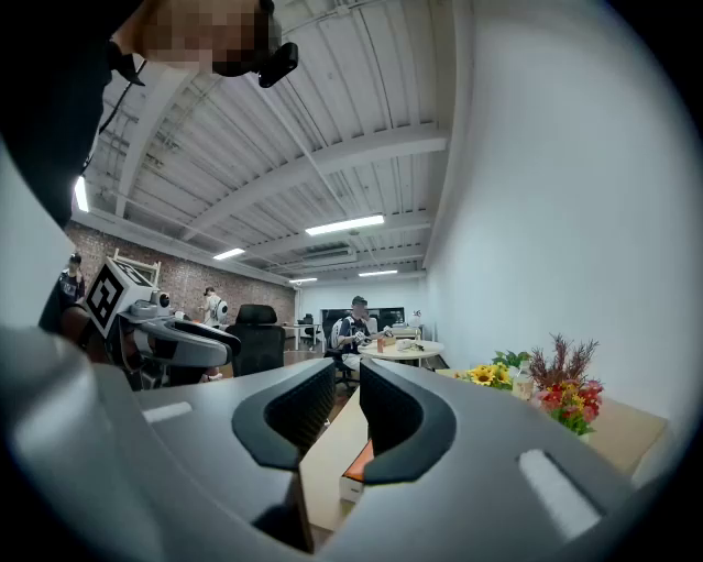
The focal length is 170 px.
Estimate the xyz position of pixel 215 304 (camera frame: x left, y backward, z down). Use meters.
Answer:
(3.312, -3.346, 0.574)

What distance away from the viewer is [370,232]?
3.19 m

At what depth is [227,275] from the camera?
4.47 metres

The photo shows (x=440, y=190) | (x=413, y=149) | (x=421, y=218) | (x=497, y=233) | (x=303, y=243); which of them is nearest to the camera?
(x=497, y=233)

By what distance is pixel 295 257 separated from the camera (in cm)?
495.2

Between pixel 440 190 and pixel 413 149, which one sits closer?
pixel 413 149

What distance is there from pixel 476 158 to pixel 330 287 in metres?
4.87

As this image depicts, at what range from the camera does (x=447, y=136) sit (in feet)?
4.02

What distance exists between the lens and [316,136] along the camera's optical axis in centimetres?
154.8

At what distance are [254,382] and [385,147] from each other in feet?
6.56

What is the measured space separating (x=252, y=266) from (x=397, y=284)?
474.0cm

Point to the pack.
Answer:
(360, 474)

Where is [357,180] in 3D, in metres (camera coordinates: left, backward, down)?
(-0.085, -2.285, -1.518)

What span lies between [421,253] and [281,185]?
4.01 meters

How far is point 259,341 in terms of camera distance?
1.24m

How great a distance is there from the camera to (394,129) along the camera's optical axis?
1.40 metres

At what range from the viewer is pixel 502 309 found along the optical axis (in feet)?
3.64

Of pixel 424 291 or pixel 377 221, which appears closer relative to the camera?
pixel 377 221
